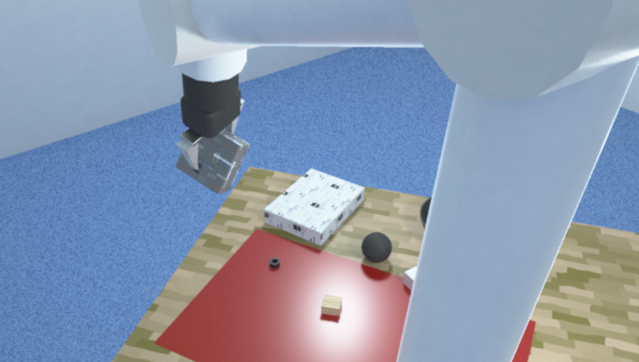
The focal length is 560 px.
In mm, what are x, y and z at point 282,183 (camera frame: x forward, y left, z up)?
(1312, 87, -6)

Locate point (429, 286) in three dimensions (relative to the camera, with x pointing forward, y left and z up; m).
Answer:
(0.360, -0.071, -0.068)

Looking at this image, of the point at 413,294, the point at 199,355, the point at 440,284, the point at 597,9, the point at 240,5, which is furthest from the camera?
the point at 199,355

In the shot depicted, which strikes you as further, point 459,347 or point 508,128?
point 459,347

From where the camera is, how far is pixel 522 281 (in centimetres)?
32.4

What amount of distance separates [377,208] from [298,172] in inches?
60.56

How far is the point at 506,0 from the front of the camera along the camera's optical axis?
0.22m

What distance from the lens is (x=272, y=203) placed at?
1.19 meters

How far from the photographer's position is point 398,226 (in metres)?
1.19

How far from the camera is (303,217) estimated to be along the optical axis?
1.15 metres

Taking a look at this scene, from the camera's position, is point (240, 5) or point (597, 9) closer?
point (597, 9)

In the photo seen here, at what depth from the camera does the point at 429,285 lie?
1.184ft

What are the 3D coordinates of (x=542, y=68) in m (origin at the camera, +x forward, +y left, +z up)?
(0.218, -0.087, 0.044)

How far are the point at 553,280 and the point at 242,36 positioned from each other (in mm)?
835

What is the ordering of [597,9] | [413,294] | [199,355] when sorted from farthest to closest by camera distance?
[199,355], [413,294], [597,9]

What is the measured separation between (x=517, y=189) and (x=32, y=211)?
2594 mm

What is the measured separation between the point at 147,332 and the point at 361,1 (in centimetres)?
78.9

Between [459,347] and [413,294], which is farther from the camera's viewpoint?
[413,294]

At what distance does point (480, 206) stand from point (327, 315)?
722 mm

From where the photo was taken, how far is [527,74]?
22.5 centimetres

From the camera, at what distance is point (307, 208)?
117.6 centimetres

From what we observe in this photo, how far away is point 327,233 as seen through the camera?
3.754 feet

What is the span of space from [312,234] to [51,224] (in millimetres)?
1714
